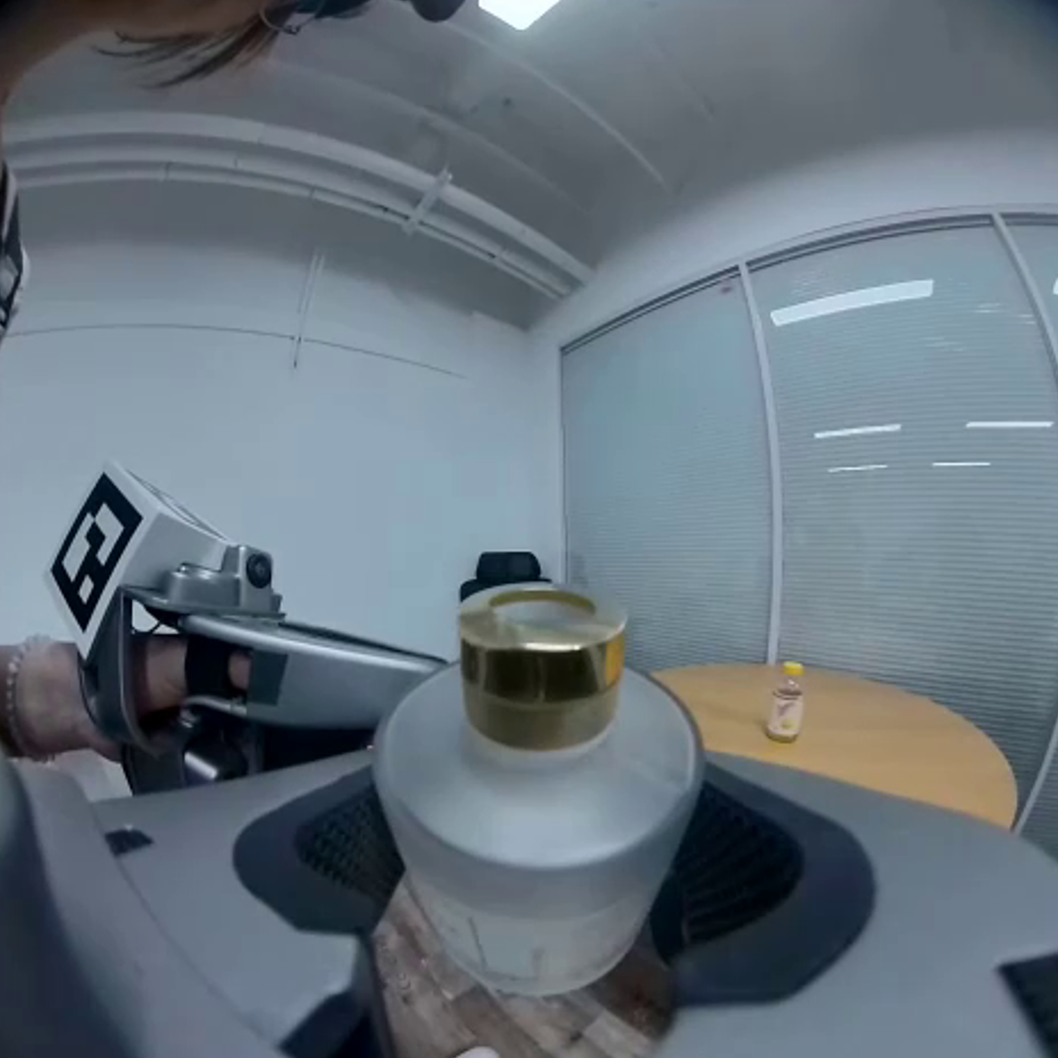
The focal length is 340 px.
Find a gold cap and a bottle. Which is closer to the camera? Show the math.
Gold cap: at (541, 648), depth ~ 5.1 cm
Bottle: at (785, 726), depth ~ 59.9 cm
Depths: 5.1 < 59.9
Answer: gold cap
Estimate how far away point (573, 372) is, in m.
1.786
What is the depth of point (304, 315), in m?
1.188
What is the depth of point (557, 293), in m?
1.727
